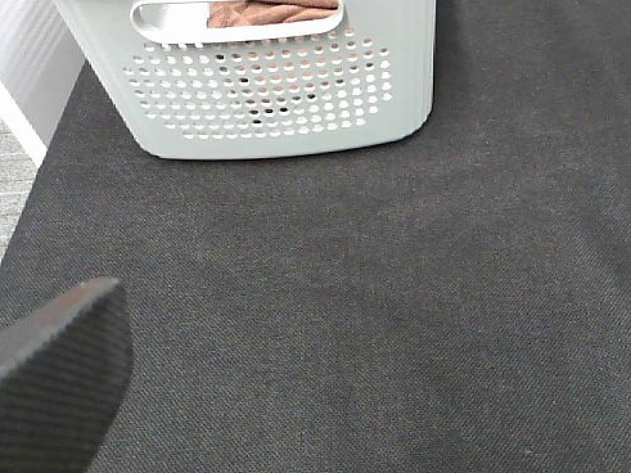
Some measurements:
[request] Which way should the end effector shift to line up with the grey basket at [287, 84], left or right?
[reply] Left
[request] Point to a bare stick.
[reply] I can't find the bare stick in this picture.
